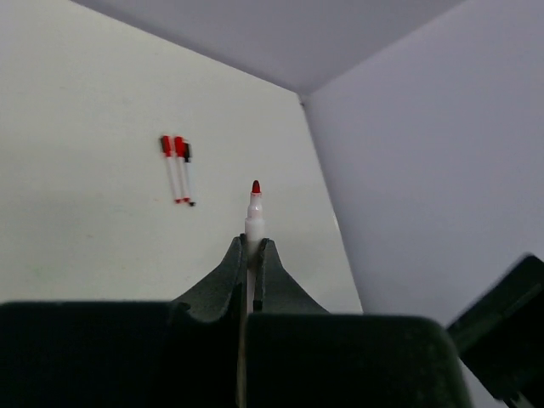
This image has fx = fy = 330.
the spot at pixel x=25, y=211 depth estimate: 350 millimetres
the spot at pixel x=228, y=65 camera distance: 710 millimetres
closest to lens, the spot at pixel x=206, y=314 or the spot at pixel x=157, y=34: the spot at pixel x=206, y=314
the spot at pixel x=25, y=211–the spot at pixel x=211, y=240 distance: 250 millimetres
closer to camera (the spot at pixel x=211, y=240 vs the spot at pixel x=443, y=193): the spot at pixel x=211, y=240
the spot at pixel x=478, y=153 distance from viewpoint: 719 millimetres
